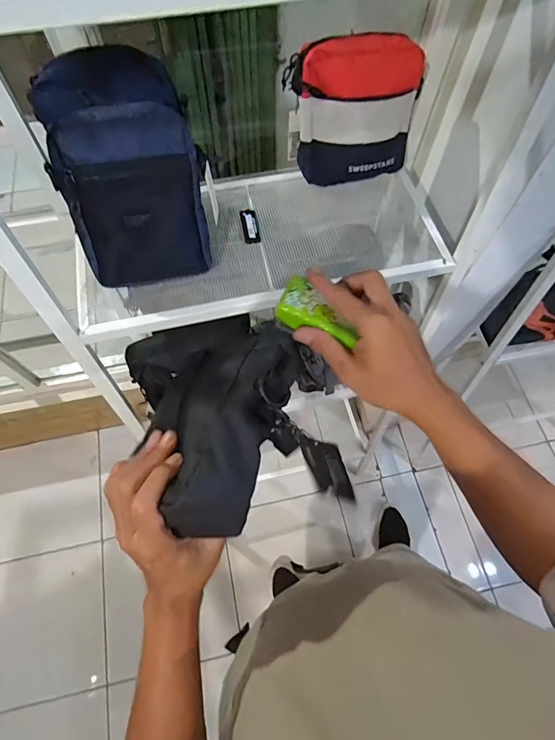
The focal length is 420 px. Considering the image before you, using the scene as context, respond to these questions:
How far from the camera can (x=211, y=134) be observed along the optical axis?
104.8cm

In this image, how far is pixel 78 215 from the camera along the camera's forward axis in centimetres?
50.7

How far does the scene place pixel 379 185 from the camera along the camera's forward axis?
30.60 inches

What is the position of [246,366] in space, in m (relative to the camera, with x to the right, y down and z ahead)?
(-0.025, -0.003, 0.347)

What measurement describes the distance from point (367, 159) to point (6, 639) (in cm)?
164.2

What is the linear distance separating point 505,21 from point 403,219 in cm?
35.2

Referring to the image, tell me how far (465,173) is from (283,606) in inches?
26.12

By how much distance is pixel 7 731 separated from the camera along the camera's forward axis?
1.201 meters

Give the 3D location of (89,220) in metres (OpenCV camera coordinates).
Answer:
(-0.229, -0.182, 0.507)

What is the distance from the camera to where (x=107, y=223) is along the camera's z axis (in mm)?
508

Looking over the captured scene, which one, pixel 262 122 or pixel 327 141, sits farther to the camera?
pixel 262 122

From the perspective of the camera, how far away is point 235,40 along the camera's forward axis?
34.47 inches

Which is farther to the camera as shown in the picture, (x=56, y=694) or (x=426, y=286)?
(x=56, y=694)

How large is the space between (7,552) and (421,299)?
58.77 inches

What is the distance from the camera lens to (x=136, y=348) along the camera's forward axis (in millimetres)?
713

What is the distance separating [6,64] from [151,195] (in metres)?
0.232

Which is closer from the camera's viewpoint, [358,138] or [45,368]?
[358,138]

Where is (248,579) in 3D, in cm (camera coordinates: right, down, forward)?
(-9.3, 67.6, 134.4)

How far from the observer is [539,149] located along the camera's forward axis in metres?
0.491

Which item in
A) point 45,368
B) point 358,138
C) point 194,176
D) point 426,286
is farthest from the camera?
point 45,368

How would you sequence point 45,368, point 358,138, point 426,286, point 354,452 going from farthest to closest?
point 354,452, point 45,368, point 426,286, point 358,138

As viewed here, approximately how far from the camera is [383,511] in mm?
1396

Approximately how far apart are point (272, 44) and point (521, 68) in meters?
0.591
